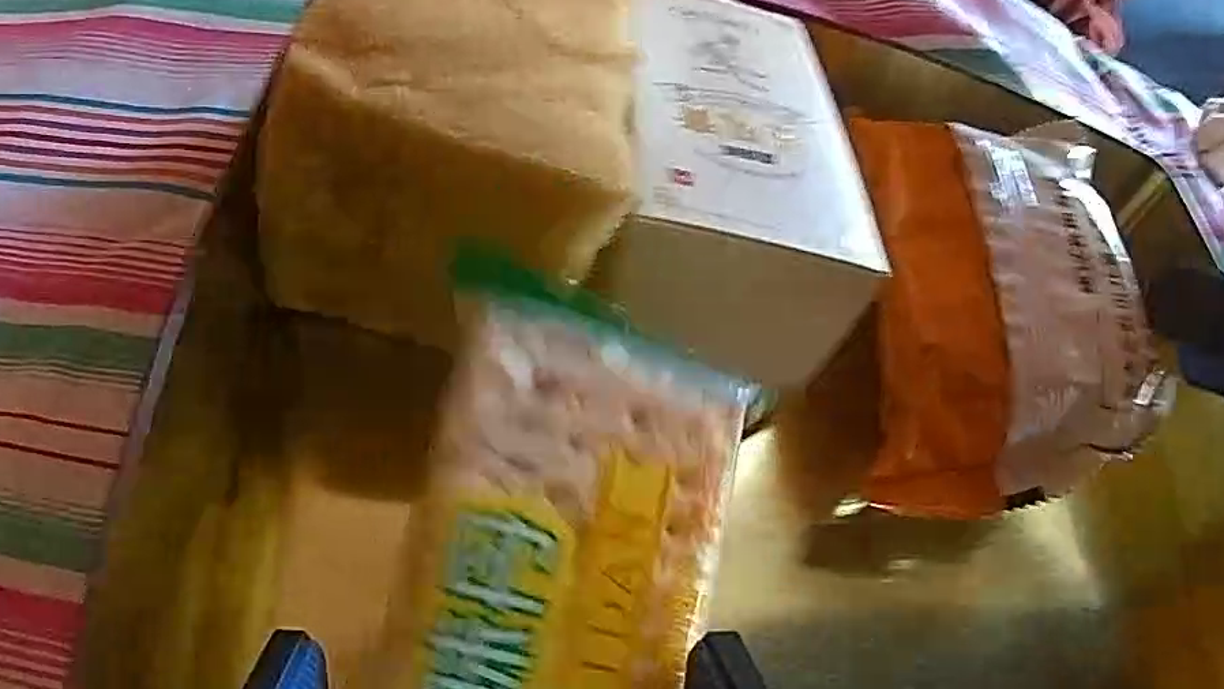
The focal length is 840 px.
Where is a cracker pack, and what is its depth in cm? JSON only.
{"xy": [551, 659], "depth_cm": 11.2}
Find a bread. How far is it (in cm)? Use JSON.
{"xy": [447, 112], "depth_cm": 12.5}
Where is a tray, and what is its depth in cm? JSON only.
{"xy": [998, 674], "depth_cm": 16.8}
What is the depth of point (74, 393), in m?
0.17
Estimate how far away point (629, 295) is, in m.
0.15
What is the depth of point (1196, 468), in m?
0.19
